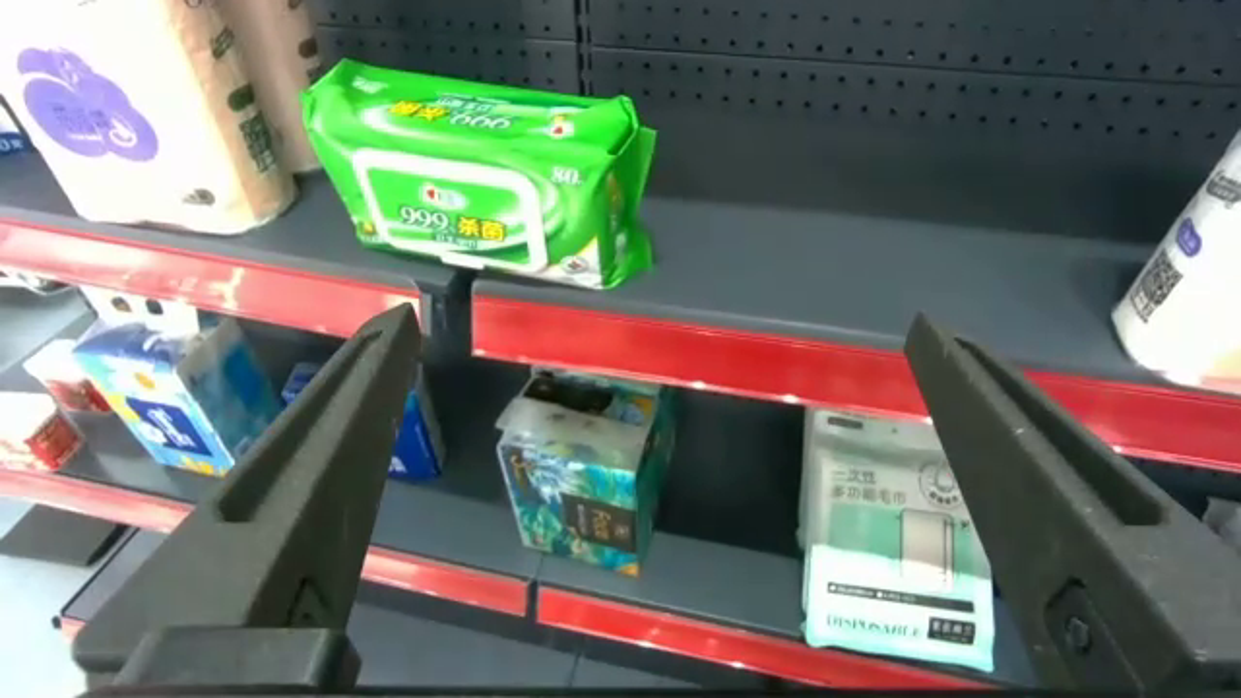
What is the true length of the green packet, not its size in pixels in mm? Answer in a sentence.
I'd put the green packet at 190 millimetres.
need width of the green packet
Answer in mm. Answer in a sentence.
My estimate is 107 millimetres.
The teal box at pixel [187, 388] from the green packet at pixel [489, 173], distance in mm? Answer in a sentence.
My estimate is 557 millimetres.
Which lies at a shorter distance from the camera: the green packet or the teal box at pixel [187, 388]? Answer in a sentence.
I'd say the green packet.
